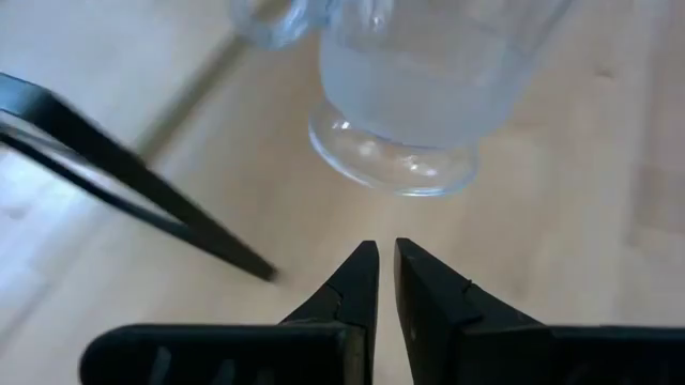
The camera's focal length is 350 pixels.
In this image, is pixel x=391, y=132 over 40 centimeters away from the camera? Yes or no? No
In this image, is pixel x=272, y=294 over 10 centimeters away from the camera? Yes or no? Yes
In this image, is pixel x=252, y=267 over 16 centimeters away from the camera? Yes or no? Yes
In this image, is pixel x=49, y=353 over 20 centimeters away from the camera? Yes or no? Yes
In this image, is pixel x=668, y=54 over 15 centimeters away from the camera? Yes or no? Yes
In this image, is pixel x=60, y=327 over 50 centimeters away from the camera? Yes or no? No
